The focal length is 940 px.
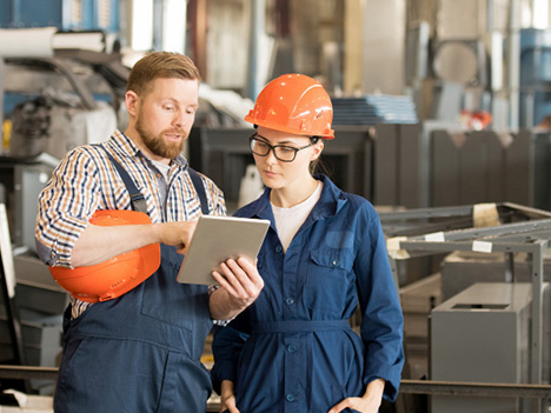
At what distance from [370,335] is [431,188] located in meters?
5.31

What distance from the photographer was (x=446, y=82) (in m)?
13.8

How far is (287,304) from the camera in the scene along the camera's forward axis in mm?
2420

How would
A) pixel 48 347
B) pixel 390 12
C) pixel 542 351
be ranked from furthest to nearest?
pixel 390 12 > pixel 48 347 > pixel 542 351

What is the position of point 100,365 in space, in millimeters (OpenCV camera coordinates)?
(-437, 398, 2342)

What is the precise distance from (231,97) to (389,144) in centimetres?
297

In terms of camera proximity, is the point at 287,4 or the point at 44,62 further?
the point at 287,4

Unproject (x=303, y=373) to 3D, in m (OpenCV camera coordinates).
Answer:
(0.07, 0.43, 2.40)

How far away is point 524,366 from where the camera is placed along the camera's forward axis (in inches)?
164

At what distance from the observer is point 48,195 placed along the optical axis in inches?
90.3

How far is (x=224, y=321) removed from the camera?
8.39 ft

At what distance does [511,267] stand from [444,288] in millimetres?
455

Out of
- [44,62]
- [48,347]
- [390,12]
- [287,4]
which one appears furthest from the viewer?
[287,4]

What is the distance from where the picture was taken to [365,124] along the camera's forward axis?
788cm

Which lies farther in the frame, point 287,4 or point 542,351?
point 287,4

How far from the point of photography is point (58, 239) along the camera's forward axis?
7.29 ft

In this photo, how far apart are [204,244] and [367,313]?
0.59 meters

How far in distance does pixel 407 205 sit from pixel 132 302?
17.4 feet

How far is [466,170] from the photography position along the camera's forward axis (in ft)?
24.8

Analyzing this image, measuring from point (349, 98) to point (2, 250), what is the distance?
3.77m

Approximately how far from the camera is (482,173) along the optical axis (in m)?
7.45

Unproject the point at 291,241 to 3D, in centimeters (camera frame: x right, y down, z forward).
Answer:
(4, 9, 244)

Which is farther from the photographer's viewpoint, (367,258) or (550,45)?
(550,45)
